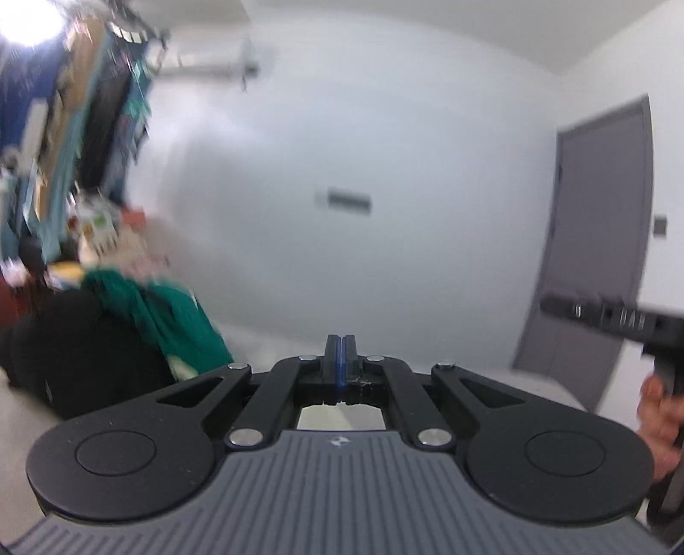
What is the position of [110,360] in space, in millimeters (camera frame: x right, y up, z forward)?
(-450, -171, 473)

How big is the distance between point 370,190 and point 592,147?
151.9 cm

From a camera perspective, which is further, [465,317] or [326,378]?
[465,317]

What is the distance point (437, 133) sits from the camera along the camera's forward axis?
1908 mm

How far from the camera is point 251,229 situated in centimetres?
204.6

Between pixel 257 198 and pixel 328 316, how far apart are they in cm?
91.3

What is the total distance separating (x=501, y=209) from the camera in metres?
1.940

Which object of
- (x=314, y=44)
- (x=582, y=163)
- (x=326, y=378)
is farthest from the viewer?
(x=314, y=44)

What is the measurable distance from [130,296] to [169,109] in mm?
2135

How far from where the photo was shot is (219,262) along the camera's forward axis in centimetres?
206.7

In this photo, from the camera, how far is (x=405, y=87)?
187.6 centimetres

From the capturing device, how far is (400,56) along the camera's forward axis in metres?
1.847

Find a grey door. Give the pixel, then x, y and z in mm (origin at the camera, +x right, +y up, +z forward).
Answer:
[599,239], at (1388, 174, 1297)

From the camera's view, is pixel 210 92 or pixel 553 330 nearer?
pixel 553 330

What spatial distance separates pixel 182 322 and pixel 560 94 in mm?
2819

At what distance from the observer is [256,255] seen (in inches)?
81.11

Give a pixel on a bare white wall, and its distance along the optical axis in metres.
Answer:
[385, 150], 1.946 metres

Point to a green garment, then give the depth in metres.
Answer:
(171, 316), 0.603 metres

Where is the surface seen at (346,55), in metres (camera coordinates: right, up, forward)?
(0.024, 1.532, 1.866)

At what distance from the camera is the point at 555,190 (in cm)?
178.3
